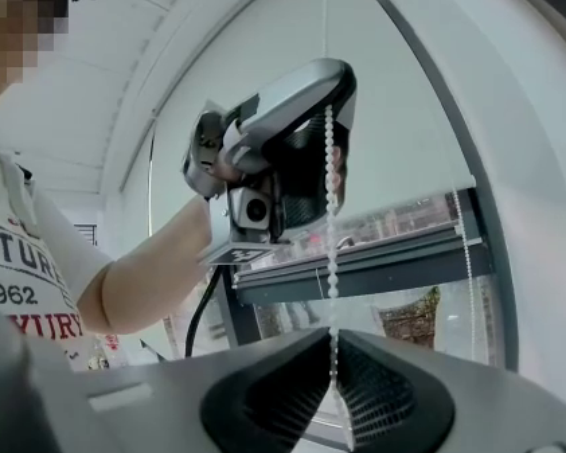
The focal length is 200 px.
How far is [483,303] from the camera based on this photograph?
30.5cm

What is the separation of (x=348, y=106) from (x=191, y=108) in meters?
1.234

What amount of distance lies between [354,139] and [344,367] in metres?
0.477

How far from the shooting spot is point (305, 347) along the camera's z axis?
81 mm

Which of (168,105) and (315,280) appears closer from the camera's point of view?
(315,280)

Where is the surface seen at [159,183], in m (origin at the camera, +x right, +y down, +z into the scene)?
(-0.828, -0.280, 1.310)

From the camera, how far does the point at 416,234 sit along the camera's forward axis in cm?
38.1

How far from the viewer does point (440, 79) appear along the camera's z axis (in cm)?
30.4

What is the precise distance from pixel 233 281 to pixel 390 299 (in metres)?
0.582

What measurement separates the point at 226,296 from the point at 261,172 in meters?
0.703

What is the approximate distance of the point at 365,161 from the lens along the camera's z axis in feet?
1.404

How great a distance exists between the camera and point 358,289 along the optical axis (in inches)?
18.69

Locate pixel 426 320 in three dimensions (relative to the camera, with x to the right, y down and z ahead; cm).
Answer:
(36.2, 25.1, 40.8)

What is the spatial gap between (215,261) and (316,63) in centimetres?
16.8

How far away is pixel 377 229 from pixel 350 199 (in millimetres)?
97

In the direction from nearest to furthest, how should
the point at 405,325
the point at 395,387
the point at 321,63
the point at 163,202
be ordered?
the point at 395,387 < the point at 321,63 < the point at 405,325 < the point at 163,202

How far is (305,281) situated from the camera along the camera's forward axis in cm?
57.3

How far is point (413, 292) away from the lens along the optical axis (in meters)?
0.431

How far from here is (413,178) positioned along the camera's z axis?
0.359 meters

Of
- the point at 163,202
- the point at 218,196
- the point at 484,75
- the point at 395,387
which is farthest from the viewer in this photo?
the point at 163,202

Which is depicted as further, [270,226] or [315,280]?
[315,280]

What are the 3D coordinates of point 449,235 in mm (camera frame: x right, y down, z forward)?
(342, 18, 329)

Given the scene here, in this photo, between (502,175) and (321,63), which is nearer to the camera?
(321,63)
